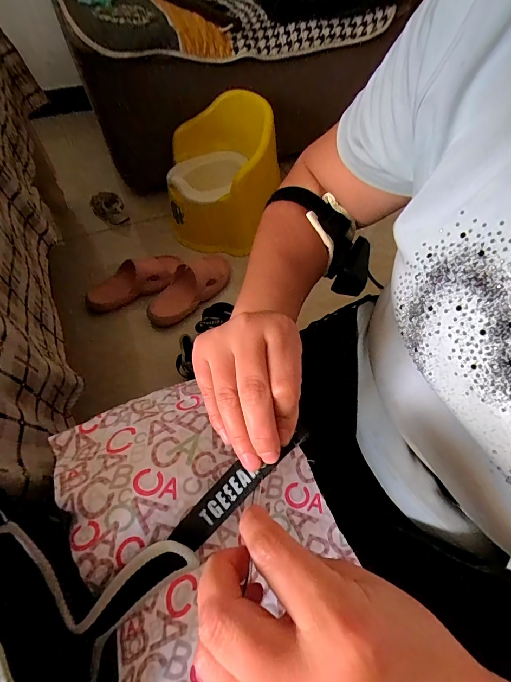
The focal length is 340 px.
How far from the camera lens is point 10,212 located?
1.717ft

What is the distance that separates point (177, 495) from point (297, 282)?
0.201 metres

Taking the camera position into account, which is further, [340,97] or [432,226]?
[340,97]

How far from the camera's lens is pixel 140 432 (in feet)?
0.841

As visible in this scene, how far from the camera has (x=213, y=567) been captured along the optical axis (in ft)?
0.477

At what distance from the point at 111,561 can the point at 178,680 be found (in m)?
0.073

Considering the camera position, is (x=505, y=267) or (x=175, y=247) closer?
(x=505, y=267)

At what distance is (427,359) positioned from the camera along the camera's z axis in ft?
0.712

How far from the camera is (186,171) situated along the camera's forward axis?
3.133 feet

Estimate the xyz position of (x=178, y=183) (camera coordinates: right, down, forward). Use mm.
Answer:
(-194, -398, 865)

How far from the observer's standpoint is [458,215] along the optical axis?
19.2 centimetres

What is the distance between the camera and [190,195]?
869 millimetres

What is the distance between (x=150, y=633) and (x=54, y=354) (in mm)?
391

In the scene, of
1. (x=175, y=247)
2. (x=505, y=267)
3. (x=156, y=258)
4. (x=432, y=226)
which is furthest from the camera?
(x=175, y=247)

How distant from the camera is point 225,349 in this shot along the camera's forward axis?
0.207 metres

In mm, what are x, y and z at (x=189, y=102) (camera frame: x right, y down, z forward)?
(-213, -774, 1113)

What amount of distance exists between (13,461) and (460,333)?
0.350 m

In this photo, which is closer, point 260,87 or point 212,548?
point 212,548

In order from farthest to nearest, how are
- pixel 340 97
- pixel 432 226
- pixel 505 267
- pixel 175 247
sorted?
pixel 340 97, pixel 175 247, pixel 432 226, pixel 505 267

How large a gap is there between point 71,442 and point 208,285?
0.661 meters

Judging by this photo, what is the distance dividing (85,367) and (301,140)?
39.63 inches

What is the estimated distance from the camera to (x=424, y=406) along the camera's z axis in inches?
9.14

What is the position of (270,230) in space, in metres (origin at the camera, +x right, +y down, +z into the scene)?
(0.014, -0.102, 0.316)
